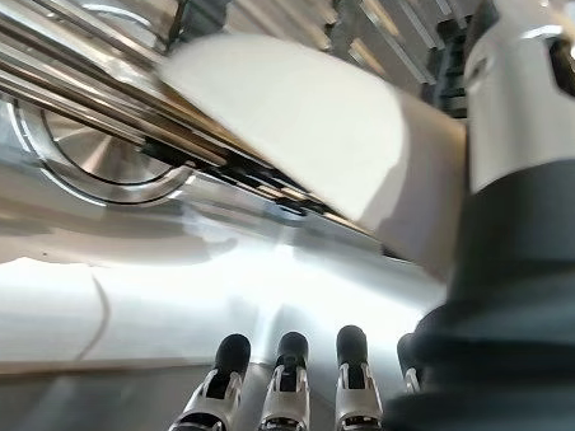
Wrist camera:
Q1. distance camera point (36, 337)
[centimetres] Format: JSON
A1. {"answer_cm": 29.6}

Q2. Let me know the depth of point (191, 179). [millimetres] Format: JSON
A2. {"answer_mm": 361}

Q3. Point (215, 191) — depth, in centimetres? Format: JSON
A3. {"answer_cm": 37.8}

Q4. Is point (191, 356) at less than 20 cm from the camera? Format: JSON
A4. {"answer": false}

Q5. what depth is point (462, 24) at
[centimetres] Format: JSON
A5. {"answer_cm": 31.2}

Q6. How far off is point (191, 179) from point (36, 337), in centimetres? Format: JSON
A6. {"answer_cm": 16.7}

